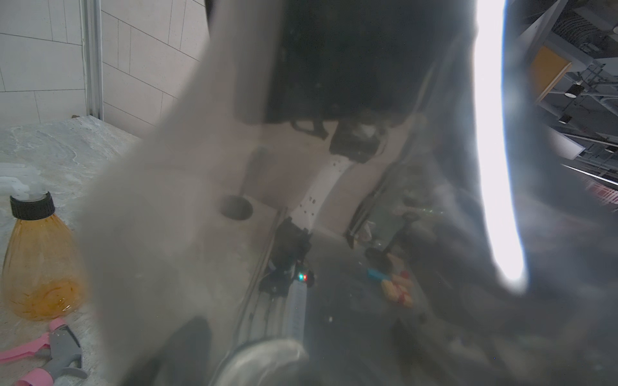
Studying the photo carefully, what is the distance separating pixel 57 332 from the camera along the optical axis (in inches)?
11.52

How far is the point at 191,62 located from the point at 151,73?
14.0 cm

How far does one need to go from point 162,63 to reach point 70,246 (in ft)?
1.892

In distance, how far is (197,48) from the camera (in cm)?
62.7

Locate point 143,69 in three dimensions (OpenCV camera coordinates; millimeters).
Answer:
(-485, -385, 668)

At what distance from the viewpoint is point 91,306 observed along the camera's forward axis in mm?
337

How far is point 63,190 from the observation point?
46.1cm

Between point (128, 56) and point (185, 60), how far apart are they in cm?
18.0

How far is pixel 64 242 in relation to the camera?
294mm

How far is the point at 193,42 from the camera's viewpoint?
62.3 centimetres

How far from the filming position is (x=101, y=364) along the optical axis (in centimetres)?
29.1

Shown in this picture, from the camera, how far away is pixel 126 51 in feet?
2.137

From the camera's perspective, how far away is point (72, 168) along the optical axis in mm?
514

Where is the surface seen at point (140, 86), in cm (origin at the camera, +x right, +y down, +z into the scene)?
(-51.0, -34.9, 69.1)

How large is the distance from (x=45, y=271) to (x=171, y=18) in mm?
646

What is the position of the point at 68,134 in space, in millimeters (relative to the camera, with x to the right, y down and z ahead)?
(-630, -173, 586)

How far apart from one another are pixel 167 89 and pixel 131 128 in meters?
0.206
